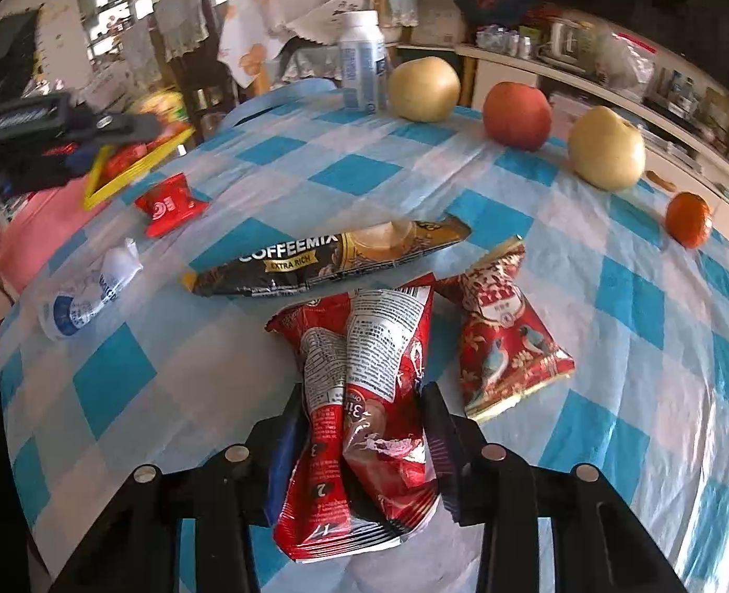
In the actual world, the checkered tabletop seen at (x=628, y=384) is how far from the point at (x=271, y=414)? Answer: 0.173 metres.
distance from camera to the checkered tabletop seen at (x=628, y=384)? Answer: 0.116 metres.
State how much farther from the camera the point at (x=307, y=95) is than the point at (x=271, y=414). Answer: 0.311 metres.
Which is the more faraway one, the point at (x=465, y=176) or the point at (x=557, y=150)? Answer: The point at (x=557, y=150).
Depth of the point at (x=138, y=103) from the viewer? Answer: 0.143 metres.
